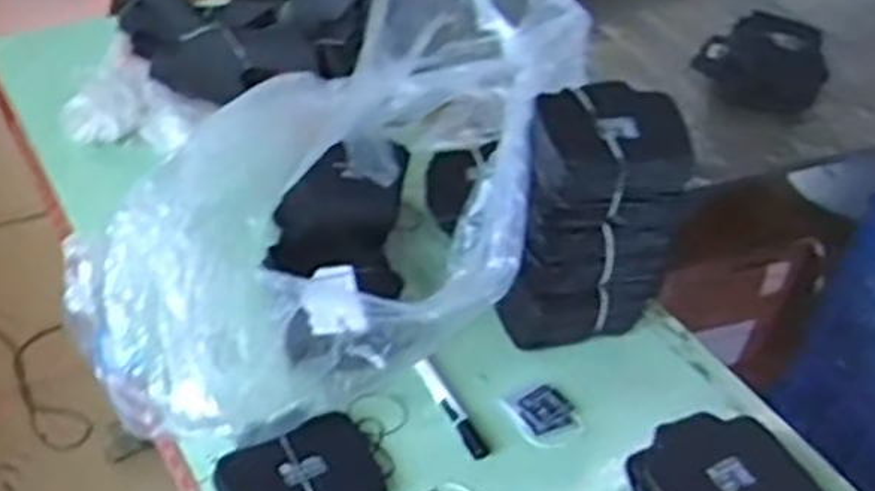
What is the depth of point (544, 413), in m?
0.893
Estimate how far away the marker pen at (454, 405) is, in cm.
90.1
